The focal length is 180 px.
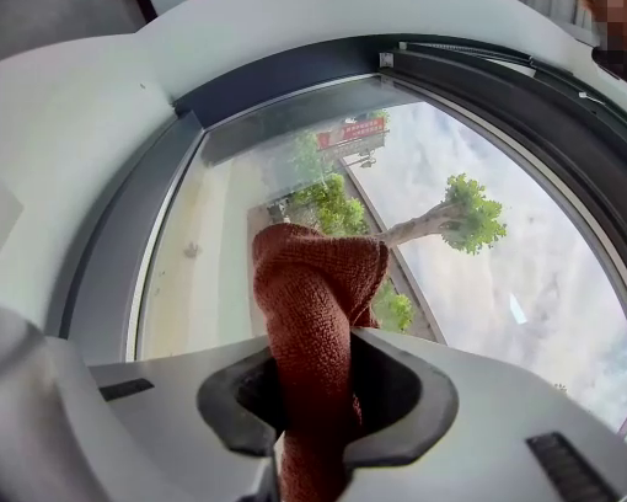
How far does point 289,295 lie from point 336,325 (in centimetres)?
2.4

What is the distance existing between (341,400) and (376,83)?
0.68m

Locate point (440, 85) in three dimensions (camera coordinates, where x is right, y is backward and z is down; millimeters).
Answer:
(268, -254, -351)

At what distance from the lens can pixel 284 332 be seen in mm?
76

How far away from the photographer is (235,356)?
75 mm

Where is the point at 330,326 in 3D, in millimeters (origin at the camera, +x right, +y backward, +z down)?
(7, -77, 32)

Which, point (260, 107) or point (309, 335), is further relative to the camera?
point (260, 107)

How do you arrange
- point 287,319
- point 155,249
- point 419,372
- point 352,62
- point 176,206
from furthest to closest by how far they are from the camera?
point 352,62 → point 176,206 → point 155,249 → point 287,319 → point 419,372

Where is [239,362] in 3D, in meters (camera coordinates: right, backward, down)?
(-0.031, -0.070, 0.047)

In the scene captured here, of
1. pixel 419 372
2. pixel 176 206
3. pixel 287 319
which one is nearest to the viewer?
pixel 419 372

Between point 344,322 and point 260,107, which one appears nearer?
point 344,322

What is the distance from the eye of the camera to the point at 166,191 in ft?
0.93

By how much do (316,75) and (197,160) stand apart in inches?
16.16

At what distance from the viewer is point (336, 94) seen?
42.1cm

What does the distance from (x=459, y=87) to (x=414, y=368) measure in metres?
0.46

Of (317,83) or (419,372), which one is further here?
(317,83)

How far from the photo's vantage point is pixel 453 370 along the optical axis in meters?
0.05

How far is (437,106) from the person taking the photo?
274mm

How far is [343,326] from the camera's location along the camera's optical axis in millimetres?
81

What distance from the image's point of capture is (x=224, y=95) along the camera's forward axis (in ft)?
1.32

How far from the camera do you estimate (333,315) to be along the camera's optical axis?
3.12 inches

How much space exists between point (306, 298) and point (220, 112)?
0.62 metres
